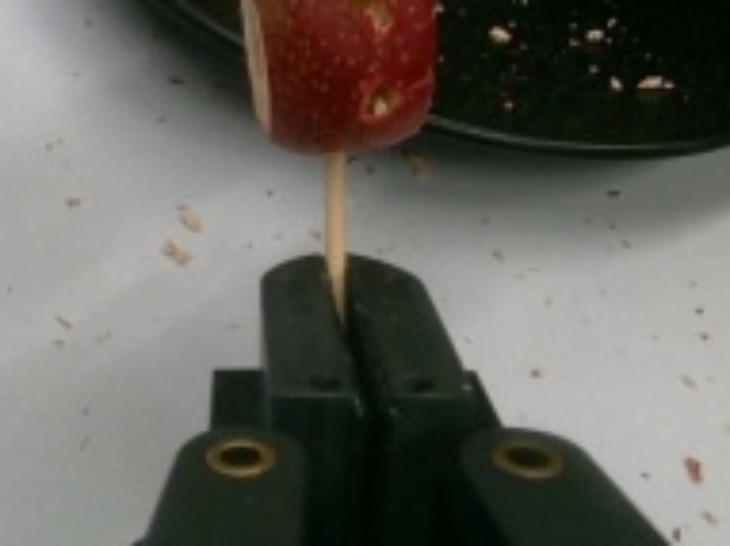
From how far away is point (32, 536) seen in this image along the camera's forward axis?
11.6cm

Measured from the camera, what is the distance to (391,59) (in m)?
0.082

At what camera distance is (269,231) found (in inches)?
6.28

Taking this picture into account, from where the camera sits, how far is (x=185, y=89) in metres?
0.175

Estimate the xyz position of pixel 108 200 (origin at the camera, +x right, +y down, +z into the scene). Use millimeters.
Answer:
(-49, -14, 153)

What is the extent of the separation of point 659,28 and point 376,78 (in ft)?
0.496

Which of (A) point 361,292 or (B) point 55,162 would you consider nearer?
(A) point 361,292

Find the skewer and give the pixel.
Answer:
(330, 211)

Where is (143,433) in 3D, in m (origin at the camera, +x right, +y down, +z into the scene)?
(-0.036, 0.026, 0.130)

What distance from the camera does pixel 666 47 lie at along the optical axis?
20.4cm

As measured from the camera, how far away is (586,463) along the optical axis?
73mm

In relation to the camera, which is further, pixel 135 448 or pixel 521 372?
pixel 521 372

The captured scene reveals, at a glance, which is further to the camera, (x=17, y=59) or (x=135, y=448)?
(x=17, y=59)

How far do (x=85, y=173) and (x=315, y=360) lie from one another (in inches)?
3.63

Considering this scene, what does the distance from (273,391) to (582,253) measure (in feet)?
0.375

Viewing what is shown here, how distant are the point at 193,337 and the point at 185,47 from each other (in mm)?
74

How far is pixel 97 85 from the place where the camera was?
6.64 inches

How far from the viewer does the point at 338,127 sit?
8.5 cm
